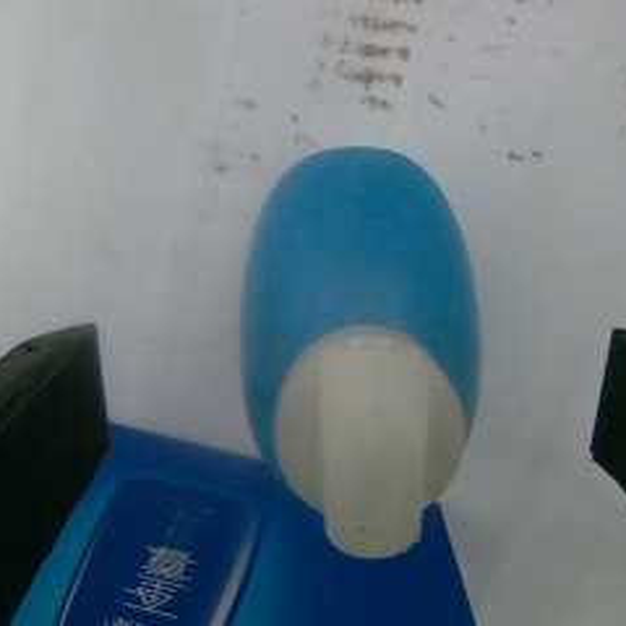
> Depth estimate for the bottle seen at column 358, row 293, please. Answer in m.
0.107 m
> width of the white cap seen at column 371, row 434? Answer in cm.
3.2 cm
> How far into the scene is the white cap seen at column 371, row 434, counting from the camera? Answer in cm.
9.0 cm
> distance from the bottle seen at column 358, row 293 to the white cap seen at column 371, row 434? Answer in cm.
2.9 cm
